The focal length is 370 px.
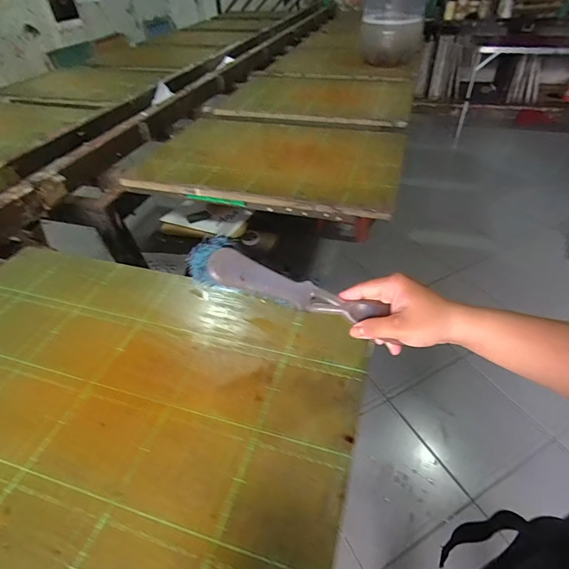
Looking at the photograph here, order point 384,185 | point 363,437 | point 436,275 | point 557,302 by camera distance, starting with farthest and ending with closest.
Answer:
point 436,275 → point 557,302 → point 363,437 → point 384,185

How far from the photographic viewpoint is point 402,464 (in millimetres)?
1225

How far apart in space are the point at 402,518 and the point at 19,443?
3.645 feet

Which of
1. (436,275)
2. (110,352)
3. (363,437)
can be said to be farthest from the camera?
(436,275)

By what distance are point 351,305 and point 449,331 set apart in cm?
9.9

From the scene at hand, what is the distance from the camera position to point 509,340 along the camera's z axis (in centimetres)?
34.1

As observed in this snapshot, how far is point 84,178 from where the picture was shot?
34.54 inches

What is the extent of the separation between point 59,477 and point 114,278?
29.1 cm

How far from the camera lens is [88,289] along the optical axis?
54.3 centimetres

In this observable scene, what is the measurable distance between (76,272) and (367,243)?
1690mm

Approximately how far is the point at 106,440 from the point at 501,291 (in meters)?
1.830

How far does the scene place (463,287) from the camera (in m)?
1.762

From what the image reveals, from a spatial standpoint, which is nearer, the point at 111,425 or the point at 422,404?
the point at 111,425

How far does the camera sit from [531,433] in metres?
1.226

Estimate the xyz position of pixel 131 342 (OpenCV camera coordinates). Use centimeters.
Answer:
(-19.5, 7.4, 47.1)

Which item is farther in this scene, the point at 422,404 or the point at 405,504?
the point at 422,404

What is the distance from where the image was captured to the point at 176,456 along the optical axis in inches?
14.29

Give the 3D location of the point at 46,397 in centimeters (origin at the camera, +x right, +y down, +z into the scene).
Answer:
(-26.9, 12.7, 41.6)

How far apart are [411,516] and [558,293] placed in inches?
51.19

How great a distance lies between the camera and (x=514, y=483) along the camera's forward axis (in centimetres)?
116.2

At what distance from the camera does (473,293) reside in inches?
69.60

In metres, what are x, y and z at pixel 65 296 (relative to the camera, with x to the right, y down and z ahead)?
(-0.318, 0.017, 0.535)

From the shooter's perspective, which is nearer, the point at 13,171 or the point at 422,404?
the point at 13,171
